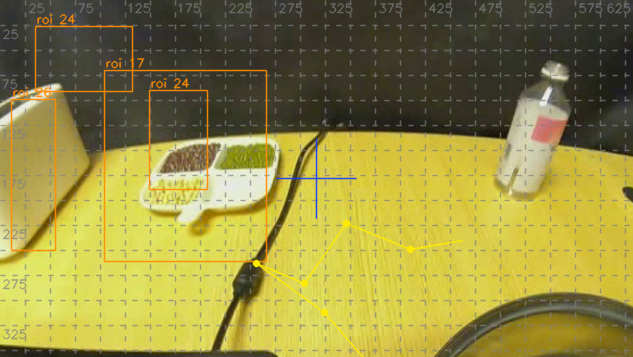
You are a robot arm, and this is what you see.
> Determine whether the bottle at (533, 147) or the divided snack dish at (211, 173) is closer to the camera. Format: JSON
{"result": "bottle"}
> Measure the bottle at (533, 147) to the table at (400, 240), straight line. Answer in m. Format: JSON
{"result_m": 0.197}
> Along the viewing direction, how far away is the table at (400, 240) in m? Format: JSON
{"result_m": 0.378}
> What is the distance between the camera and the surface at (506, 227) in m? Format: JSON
{"result_m": 0.391}
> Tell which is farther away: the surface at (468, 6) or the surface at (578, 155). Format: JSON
{"result": "surface at (578, 155)"}
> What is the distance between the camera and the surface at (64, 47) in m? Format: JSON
{"result_m": 0.499}
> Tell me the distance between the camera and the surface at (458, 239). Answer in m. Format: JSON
{"result_m": 0.377}
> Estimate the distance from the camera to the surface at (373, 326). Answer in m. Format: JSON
{"result_m": 0.286}
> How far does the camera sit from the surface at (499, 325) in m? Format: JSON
{"result_m": 0.200}
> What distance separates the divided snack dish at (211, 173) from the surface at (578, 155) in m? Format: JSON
{"result_m": 0.563}
